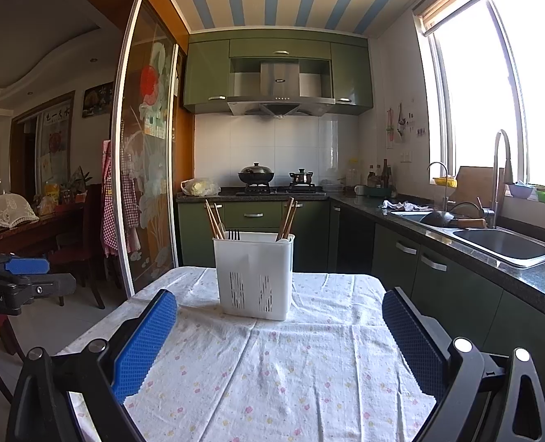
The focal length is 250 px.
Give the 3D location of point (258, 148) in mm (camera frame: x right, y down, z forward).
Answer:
(-144, -748, 2531)

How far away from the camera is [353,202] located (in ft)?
5.527

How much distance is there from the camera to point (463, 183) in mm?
1102

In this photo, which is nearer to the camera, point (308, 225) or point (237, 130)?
point (308, 225)

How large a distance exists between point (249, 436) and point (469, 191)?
141.0 cm

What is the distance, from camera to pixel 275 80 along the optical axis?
82.64 inches

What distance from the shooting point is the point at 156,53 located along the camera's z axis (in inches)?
54.59

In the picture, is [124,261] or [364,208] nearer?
[124,261]

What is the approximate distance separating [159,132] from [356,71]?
1849 millimetres

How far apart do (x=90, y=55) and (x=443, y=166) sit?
11.900 ft

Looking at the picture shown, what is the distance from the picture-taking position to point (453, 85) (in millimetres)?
1179

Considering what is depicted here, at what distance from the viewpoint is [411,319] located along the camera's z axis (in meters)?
0.080

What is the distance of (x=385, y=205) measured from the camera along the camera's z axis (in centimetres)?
136.2

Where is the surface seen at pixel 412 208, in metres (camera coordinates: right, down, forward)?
(0.765, -0.072, 1.236)

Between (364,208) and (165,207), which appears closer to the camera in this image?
(364,208)

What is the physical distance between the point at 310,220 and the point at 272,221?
32.1 cm

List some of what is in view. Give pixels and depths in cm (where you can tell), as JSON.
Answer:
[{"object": "white slotted utensil holder", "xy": [254, 275], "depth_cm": 44.7}, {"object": "sink", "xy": [504, 245]}, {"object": "white flowered cloth", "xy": [279, 382], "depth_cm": 29.7}]

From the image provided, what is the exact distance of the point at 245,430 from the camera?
0.214 meters
